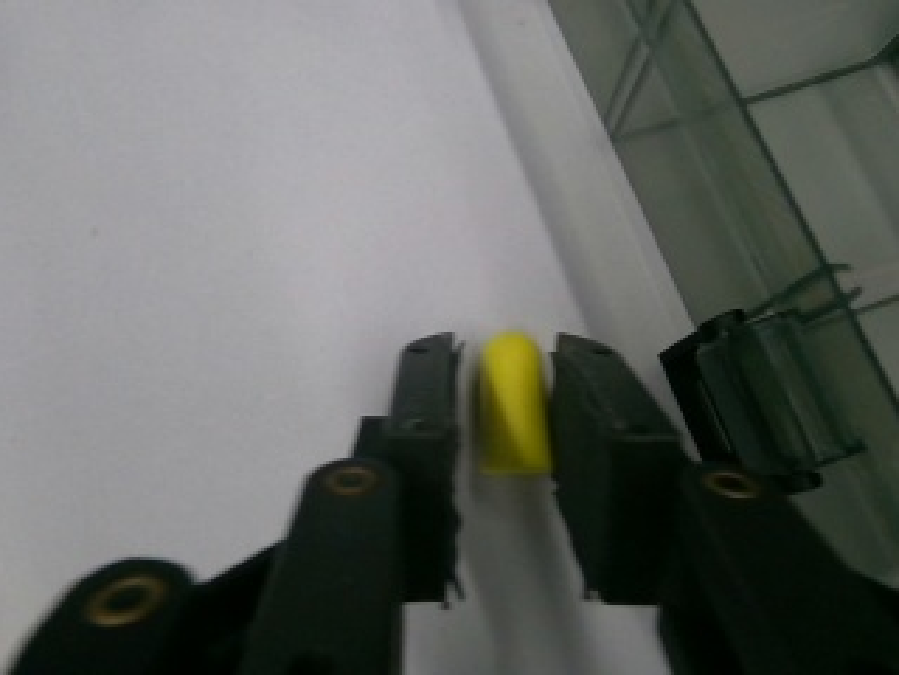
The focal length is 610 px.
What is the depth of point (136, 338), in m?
0.115
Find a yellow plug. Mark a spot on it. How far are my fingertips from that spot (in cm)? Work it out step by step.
Where the fingertips would meet: pixel (490, 384), depth ≈ 11.2 cm
Yellow plug: pixel (515, 442), depth ≈ 8.9 cm
Forward = object depth − fingertip depth = 8.9 − 11.2 = -2.3 cm
Right of the fingertips ≈ 0.2 cm
Down from the fingertips ≈ 0.7 cm
Total distance = √(forward² + right² + down²) = √((-2.3)² + 0.2² + 0.7²) = 2.4 cm
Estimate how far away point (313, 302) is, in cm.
11.7
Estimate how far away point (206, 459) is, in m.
0.110
